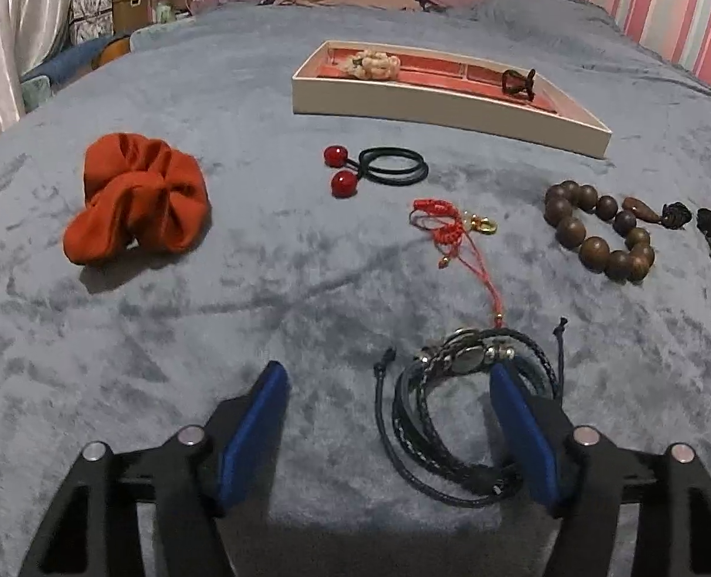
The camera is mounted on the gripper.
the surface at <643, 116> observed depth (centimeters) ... 42.9
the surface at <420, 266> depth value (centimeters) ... 17.5
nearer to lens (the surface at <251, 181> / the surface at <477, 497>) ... surface at <477, 497>
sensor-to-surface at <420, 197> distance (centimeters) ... 21.7
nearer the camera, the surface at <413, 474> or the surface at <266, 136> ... surface at <413, 474>
